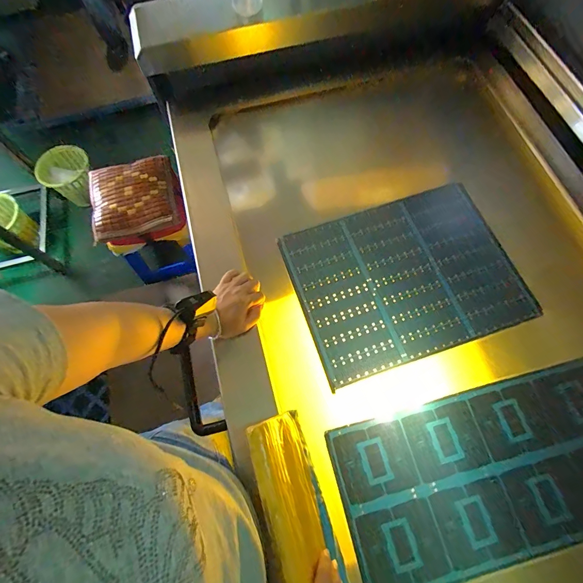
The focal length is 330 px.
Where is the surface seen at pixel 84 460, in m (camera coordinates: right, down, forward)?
(-0.126, 0.103, 0.198)

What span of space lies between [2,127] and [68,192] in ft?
1.14

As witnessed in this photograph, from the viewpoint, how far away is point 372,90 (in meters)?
0.90

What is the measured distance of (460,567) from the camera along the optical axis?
0.49m

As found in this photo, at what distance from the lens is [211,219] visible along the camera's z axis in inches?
43.84

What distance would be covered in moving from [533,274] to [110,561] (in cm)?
109.4

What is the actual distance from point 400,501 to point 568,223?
827mm

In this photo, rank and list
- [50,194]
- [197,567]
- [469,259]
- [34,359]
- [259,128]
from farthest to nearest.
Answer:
[50,194] → [259,128] → [469,259] → [34,359] → [197,567]

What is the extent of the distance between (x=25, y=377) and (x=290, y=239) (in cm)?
52.8

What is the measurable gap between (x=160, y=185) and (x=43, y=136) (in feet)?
2.73

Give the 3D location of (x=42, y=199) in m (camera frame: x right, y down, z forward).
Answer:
(-1.295, -0.478, 1.692)

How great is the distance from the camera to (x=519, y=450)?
21.41 inches

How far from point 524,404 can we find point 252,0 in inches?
39.55

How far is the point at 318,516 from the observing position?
0.48m

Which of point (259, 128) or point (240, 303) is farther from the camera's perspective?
point (259, 128)

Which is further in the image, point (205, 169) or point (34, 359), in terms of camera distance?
point (205, 169)

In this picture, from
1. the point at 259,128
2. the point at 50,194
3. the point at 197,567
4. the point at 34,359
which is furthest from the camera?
the point at 50,194

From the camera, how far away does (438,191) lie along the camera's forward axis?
74.5cm

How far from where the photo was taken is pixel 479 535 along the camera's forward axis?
1.653 feet

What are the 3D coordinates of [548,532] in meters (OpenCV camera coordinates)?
(0.397, 0.372, 0.503)

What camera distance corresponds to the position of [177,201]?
45.77 inches

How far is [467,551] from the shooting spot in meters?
0.49

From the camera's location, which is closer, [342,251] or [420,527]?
[420,527]
